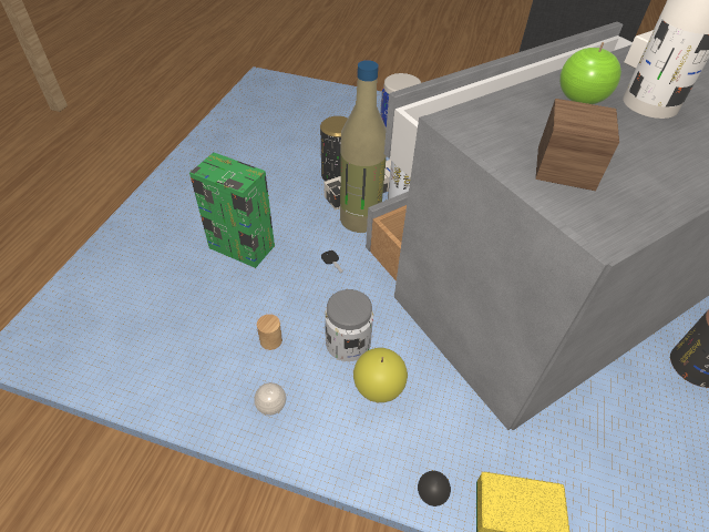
> How far from the camera would you say the box at (234, 208) is? Answer in a sentence.
The estimated depth of the box at (234, 208) from the camera is 78.8 centimeters.
> Work out how much farther the point at (392, 174) lies from the camera than the point at (413, 278) does. Answer in a sentence.
Compared with the point at (413, 278), the point at (392, 174) is farther from the lens by 17.9 centimeters.
> Looking at this photo, what's the depth of the ball at (433, 488)? Answer in a sentence.
From the look of it, the ball at (433, 488) is 60.5 centimeters from the camera.
> In this image, which is closer: the point at (527, 308) or the point at (255, 251)? Answer in a sentence.
Of the point at (527, 308) and the point at (255, 251), nearest the camera position is the point at (527, 308).
> Which is the closer of the two, the jar at (348, 325) or the point at (68, 315)? Answer in a sentence.
Of the jar at (348, 325) and the point at (68, 315), the camera is closer to the jar at (348, 325).
> Say whether the point at (689, 498) is located less than 30 centimeters from the camera that shot this. (yes/no)
no
> Looking at this photo, what's the depth of the point at (373, 513)? Answer in a sentence.
From where the picture was taken, the point at (373, 513) is about 62.2 centimeters away.
> how far the jar at (348, 325) from the ball at (433, 488)
Answer in a sentence.
As the crow flies, the jar at (348, 325) to the ball at (433, 488) is 22.5 centimeters.
